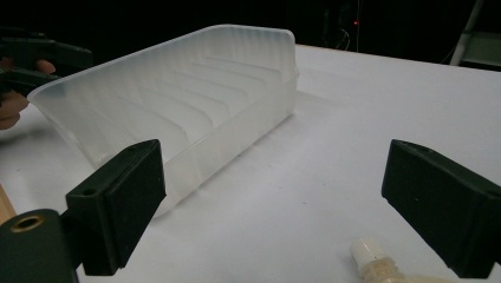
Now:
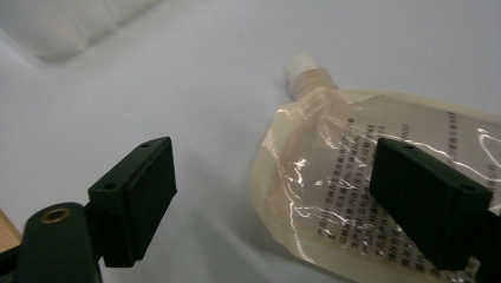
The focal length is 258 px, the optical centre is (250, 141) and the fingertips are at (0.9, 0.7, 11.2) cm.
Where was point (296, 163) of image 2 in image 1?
out of view
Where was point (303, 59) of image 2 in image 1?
[368, 244]
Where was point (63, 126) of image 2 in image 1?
out of view
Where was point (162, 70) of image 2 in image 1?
[239, 236]
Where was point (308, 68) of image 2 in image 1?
[375, 258]
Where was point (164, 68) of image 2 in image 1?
[241, 235]
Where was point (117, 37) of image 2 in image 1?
[198, 197]
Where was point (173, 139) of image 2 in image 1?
out of view
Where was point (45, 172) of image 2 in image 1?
out of view
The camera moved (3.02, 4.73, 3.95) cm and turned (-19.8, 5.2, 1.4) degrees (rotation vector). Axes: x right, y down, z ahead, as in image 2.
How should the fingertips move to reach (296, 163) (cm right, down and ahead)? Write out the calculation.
Match in image 1: out of view, so can't triangulate
Depth by eye ≈ 10.8 cm
Right of the camera = (x - centre x) · depth / focal length = (296 - 250) · 10.8 / 258 = 1.9 cm
Down from the camera = (y - centre y) · depth / focal length = (163 - 141) · 10.8 / 258 = 0.9 cm
From the fingertips = (right, down, depth) - fingertips = (1.9, 0.9, 10.8) - (0.9, 0.7, 11.2) = (1.0, 0.2, -0.4) cm
Between the fingers? yes
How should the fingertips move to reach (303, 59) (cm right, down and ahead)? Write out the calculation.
Match in image 1: (368, 244)
Lens distortion: small
With the camera's turn undone = (368, 244) rotated by (19.8, -5.2, -1.4) degrees = (335, 146)
Disparity in y = 146 - 59 = 87 px
Pixels from centre = 146 - 141 = 5 px
Depth = (focal length · move down - pixels from centre · move ahead) / disparity = (258 · 4.73 - 5 · 3.95) / 87 = (1220.34 - 19.75) / 87 = 1200.59 / 87 = 13.8 cm
Right of the camera = (x - centre x) · depth / focal length = (303 - 250) · 13.8 / 258 = 2.8 cm
Down from the camera = (y - centre y) · depth / focal length = (59 - 141) · 13.8 / 258 = -4.4 cm
From the fingertips = (right, down, depth) - fingertips = (2.8, -4.4, 13.8) - (0.9, 0.7, 11.2) = (1.9, -5.1, 2.6) cm
Between the fingers? no
